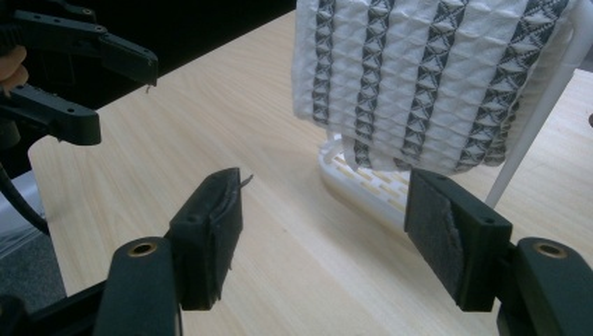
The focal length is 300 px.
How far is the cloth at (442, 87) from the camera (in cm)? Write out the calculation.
True size ≈ 15.1 cm
Opposite edges: (293, 87), (544, 87)
Apparent size = 544 - 293 = 251 px
Distance from the camera = focal length * true size / apparent size = 300 * 15.1 / 251 = 18.0 cm
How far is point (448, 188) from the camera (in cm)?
8.4
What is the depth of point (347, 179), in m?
0.288
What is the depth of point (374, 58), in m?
0.181
